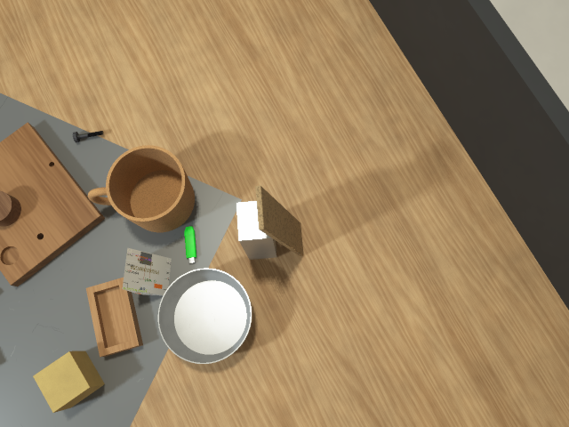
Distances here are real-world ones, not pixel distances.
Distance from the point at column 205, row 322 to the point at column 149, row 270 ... 4 inches
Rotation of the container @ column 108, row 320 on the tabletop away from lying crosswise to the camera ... 74 deg
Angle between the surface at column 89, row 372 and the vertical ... 0 deg
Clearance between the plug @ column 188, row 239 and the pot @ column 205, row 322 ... 1 inch
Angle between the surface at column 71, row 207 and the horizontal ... 0 deg
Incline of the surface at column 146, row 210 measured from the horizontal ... 0 deg
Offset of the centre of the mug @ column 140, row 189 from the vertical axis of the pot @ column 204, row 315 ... 7 inches
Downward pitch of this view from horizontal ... 76 deg
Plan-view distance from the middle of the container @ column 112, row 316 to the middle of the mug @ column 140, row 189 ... 6 inches
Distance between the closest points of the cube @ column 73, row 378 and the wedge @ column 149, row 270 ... 4 inches
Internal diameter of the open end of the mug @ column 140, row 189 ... 3 inches
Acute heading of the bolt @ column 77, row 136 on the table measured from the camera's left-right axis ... 10 deg
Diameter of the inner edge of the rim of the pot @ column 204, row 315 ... 4 inches
